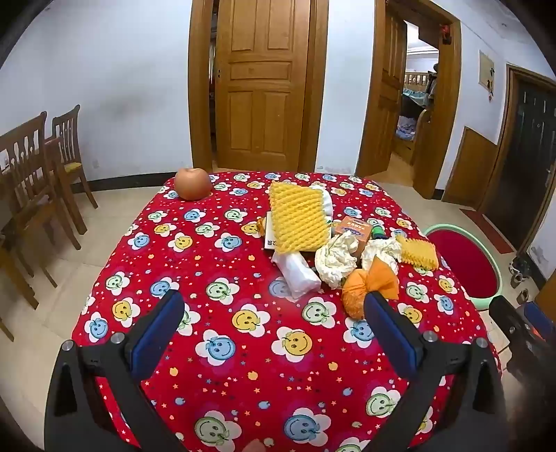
Judging by eye, the white plastic wrapper at (x=299, y=273) is 23 cm from the camera.
Comparing how far the apple at (x=193, y=183) and the red smiley-print tablecloth at (x=243, y=348) are from the camera, the farther is the apple.
The z-distance from the camera to pixel (x=450, y=216) is 157 cm.
The camera sees pixel (x=150, y=358) at a depth of 6 cm.
The depth of pixel (x=444, y=219) is 150 cm.
